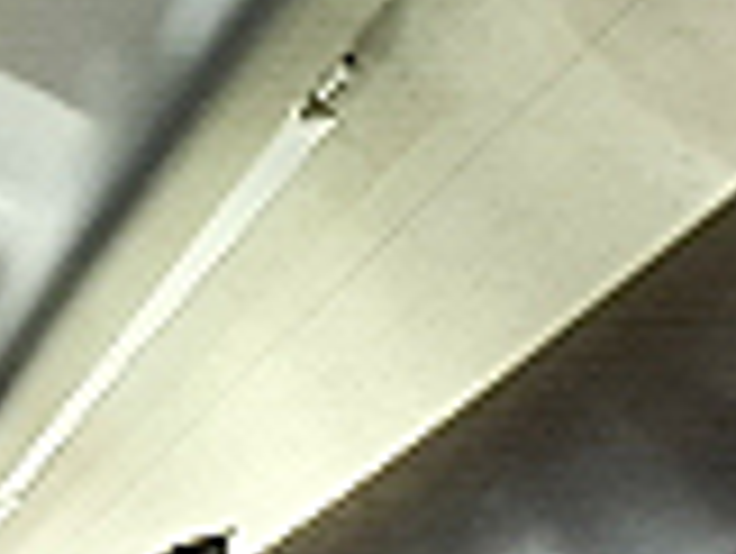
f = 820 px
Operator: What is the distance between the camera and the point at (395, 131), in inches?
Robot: It's roughly 35.1 in from the lens.
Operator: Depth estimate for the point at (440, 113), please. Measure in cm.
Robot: The camera is 84.9 cm from the point at (440, 113).
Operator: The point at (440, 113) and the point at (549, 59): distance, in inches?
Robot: Around 5.2 in.
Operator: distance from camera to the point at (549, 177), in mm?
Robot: Estimated at 807 mm.
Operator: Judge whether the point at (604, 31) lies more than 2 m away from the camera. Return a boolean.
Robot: False
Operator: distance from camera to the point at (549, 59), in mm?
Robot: It's about 766 mm away.
